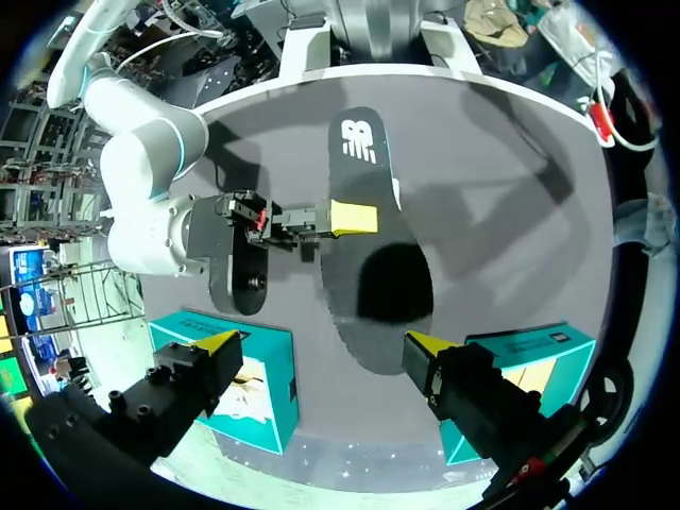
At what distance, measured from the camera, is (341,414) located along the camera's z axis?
47.5cm

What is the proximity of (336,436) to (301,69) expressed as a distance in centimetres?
126.3

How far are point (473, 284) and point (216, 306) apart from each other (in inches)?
17.92

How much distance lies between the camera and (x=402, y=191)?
421 mm

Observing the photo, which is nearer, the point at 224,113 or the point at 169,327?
the point at 169,327

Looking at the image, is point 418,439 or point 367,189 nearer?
point 367,189

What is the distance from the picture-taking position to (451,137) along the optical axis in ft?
1.275

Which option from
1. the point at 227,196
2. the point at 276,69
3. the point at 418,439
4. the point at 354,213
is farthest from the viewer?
the point at 276,69

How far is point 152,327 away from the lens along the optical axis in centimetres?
42.1

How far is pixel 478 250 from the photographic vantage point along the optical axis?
394 millimetres

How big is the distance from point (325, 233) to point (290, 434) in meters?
0.542

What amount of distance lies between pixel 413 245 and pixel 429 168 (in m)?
0.315

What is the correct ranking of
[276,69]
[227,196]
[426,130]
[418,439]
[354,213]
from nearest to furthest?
[227,196] < [354,213] < [426,130] < [418,439] < [276,69]

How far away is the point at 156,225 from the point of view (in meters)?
0.186

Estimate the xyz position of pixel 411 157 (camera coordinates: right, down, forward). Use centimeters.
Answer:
(16.2, -19.8, 41.1)

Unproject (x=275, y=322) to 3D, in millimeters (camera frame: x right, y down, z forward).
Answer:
(-131, 157, 492)

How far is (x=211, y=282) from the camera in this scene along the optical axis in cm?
17.4

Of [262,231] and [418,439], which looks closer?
[262,231]

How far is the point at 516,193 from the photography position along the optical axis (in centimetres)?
36.4

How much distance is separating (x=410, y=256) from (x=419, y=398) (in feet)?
1.514

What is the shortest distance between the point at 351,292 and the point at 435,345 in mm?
96

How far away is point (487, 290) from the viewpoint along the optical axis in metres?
0.394

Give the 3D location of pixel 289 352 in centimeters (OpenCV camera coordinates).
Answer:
(-9.7, 22.1, 46.9)
